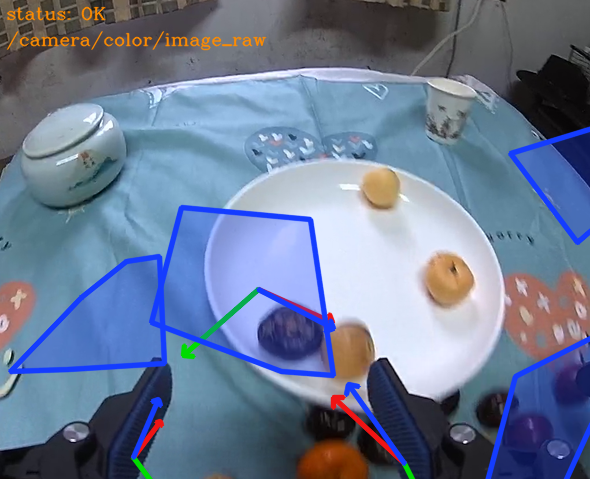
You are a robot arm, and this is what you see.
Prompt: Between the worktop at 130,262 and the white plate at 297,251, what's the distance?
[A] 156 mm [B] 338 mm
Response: A

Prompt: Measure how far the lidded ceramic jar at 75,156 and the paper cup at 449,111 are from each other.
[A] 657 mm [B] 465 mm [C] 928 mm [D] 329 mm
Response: B

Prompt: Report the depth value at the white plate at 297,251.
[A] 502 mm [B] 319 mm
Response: B

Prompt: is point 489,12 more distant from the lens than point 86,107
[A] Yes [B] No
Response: A

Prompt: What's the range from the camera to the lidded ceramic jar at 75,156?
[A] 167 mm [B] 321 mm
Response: B

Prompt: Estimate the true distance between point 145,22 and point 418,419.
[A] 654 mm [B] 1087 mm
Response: B

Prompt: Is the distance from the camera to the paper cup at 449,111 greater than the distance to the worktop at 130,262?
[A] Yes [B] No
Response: A

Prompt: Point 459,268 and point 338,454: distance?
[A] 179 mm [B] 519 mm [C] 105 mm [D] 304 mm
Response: A

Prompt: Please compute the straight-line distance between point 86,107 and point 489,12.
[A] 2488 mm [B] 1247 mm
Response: B

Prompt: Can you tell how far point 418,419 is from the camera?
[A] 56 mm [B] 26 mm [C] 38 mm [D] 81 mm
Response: D

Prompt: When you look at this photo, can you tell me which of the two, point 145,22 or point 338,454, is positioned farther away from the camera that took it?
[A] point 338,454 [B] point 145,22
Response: B

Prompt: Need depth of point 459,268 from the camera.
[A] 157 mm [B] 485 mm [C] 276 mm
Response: C

